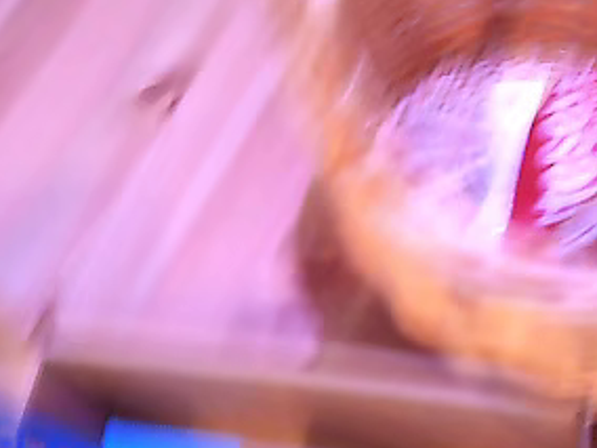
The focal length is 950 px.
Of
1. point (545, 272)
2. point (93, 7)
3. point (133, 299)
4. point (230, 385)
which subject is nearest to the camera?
point (545, 272)

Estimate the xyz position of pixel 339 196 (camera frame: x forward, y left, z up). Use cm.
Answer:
(30.9, -1.3, 0.9)

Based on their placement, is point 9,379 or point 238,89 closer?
point 9,379

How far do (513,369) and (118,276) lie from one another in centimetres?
20.9

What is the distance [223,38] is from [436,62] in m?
0.132

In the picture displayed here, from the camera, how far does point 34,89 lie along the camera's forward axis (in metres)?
0.532

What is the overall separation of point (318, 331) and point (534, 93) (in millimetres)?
140

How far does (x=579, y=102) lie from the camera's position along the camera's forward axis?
366mm

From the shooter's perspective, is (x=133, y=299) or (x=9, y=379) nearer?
(x=9, y=379)

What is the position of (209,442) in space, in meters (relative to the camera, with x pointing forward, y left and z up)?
(0.387, 0.037, -0.091)

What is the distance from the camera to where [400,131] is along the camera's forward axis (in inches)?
16.84

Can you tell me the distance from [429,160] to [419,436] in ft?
0.414

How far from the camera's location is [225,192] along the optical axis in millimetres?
462

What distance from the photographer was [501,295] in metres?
0.278

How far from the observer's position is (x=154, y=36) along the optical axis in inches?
20.95

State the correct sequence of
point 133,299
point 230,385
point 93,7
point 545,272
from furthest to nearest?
point 93,7, point 133,299, point 230,385, point 545,272

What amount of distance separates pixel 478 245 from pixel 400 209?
0.027m

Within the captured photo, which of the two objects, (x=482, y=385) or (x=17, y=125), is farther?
(x=17, y=125)

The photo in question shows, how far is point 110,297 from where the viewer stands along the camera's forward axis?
1.455 feet

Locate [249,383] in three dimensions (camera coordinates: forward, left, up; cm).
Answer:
(34.2, 1.8, -5.8)

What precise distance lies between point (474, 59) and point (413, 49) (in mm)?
34

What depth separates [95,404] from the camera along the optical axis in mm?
388

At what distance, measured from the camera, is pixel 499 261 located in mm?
276
